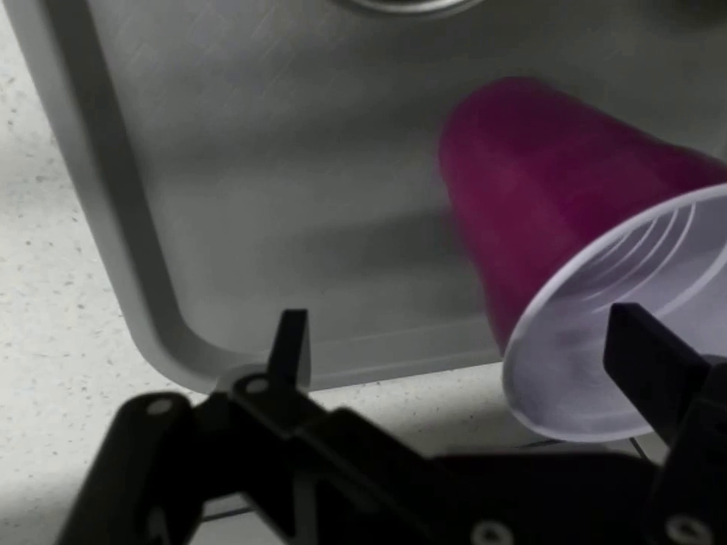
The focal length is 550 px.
distance camera the point at (131, 463)
I need it in m. Tell me briefly.

It's roughly 0.090 meters from the lens.

Compute the depth of the point at (151, 509) in camera coordinates. I need it in m. Tell me briefly.

Roughly 0.085 meters from the viewpoint.

Which of the point at (648, 151) and the point at (486, 336) is the camera farther from? Tell me briefly.

That would be the point at (486, 336).

Distance from camera to the point at (415, 119) minus distance to the point at (127, 58): what is it in m? Tell me briefly.

0.036 meters behind.

What depth would a depth sensor at the camera report for the point at (333, 365) in m? Tell me briefly.

Close to 0.294 meters.

